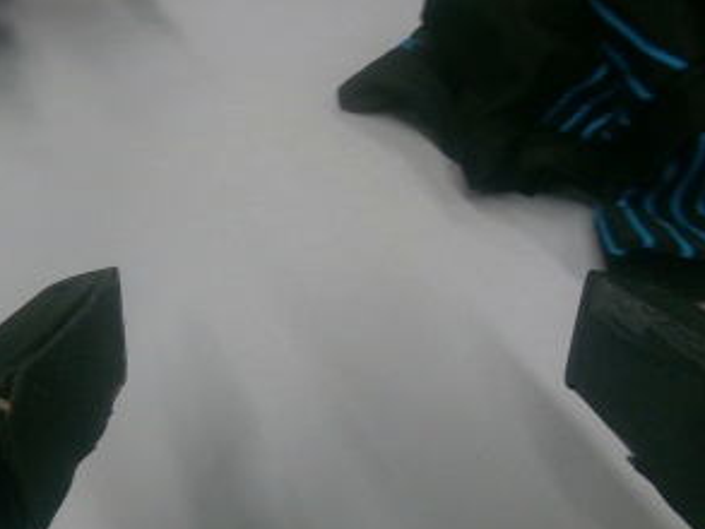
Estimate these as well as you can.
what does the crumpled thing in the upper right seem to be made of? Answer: it looks like it's made of soft fabric.
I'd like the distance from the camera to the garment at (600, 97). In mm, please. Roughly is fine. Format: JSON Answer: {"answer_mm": 196}
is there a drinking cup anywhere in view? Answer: no, there isn't one
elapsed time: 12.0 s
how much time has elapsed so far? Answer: 12.0 s have elapsed.
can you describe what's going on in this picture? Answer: a gripper's two dark fingers reach in from the lower left and right over a plain whitish surface. a crumpled black cloth item with bright blue lines lies in the upper right. the middle of the surface is empty, and the picture is a bit blurry.
